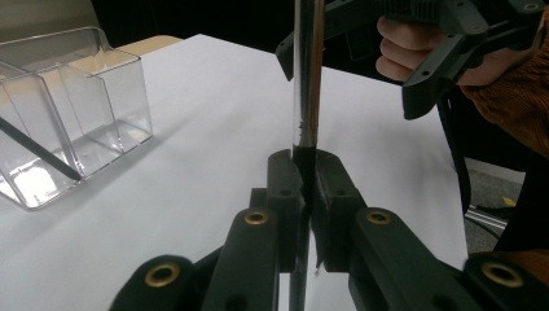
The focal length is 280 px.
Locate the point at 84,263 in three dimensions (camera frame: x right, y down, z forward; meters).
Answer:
(-0.127, 0.073, 0.186)

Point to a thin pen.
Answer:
(307, 91)

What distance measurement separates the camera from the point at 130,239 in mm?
205

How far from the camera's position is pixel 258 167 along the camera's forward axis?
0.933 ft

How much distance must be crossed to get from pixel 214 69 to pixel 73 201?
0.30m

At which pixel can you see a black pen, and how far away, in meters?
(40, 152), 0.200 meters

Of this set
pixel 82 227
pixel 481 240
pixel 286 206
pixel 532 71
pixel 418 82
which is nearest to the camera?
pixel 286 206

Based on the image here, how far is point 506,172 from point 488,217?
0.45 m

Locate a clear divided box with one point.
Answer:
[70,109]

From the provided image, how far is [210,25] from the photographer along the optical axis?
1.15 meters

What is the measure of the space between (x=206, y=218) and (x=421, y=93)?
17.7cm

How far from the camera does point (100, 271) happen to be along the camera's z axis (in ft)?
0.60

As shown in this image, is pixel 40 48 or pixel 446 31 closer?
pixel 446 31

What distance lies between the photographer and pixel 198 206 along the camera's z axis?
0.24 meters

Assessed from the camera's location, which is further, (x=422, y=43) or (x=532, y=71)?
(x=532, y=71)

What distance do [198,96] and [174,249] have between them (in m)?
0.23

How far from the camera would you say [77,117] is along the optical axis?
21.5 centimetres

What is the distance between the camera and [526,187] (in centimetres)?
38.2

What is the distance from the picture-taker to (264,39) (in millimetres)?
1058

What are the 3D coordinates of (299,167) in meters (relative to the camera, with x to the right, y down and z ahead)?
(0.008, 0.004, 0.082)
